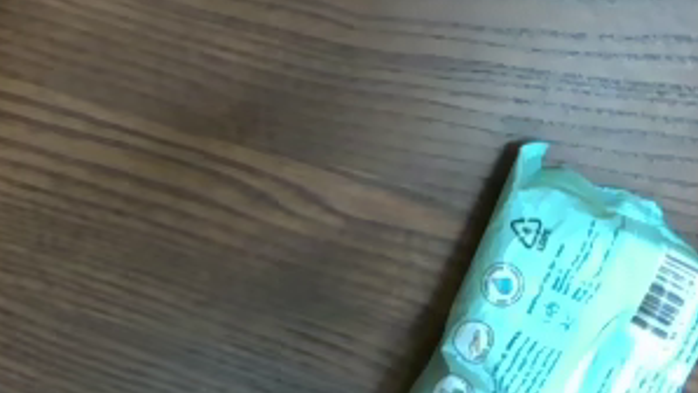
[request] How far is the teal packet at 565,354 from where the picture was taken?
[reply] 229 millimeters
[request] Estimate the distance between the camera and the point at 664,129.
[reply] 242 millimeters
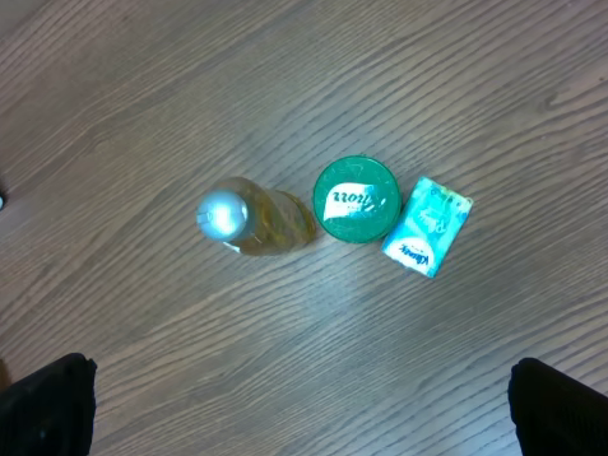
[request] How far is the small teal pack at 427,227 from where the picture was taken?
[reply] 344 millimeters
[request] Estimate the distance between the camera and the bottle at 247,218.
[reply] 237 millimeters
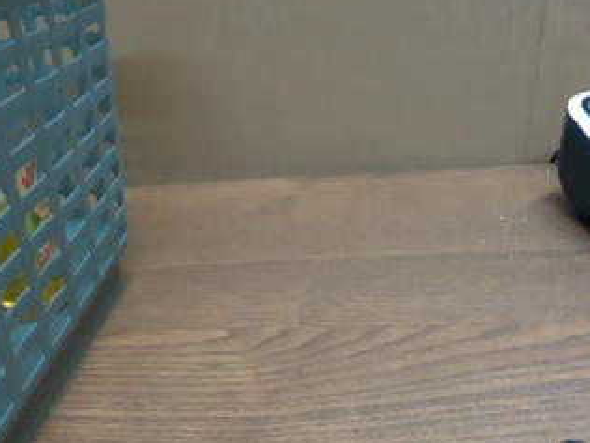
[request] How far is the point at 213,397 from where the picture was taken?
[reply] 349 millimeters
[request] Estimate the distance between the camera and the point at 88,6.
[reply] 363 millimeters
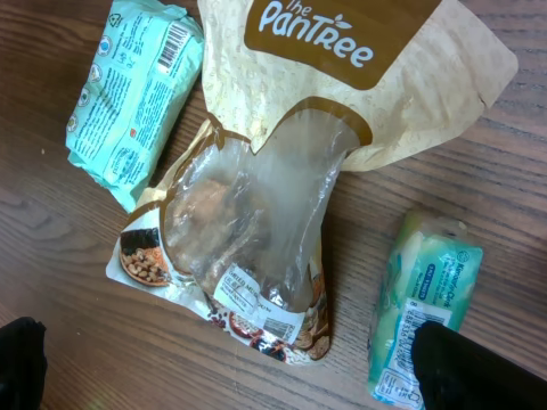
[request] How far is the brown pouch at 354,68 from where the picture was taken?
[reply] 141 millimeters
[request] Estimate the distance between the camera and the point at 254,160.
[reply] 188 millimeters
